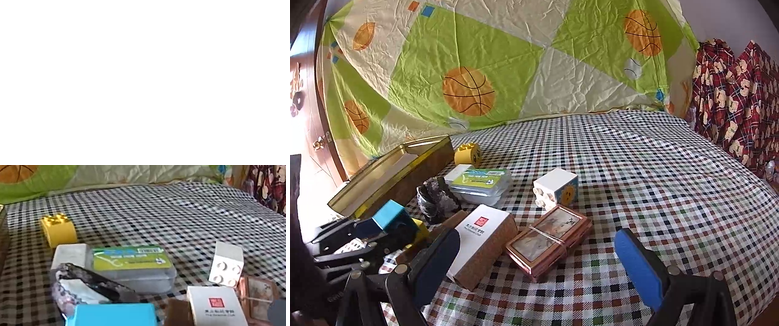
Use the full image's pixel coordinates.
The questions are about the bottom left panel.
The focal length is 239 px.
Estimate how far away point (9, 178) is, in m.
0.413
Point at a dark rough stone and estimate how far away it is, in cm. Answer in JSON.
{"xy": [86, 287], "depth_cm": 15.7}
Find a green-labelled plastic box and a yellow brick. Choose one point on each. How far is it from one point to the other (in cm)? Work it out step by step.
Green-labelled plastic box: pixel (133, 263), depth ≈ 21.5 cm
Yellow brick: pixel (58, 230), depth ≈ 25.9 cm
Gap in the image plane ≈ 8.8 cm
Depth gap = 25.9 - 21.5 = 4.4 cm
Total distance = √(gap in the image plane² + depth gap²) = √(8.8² + 4.4²) = 9.8 cm
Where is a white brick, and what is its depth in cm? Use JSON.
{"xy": [226, 263], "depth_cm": 21.7}
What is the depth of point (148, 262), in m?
0.216
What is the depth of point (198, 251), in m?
0.291
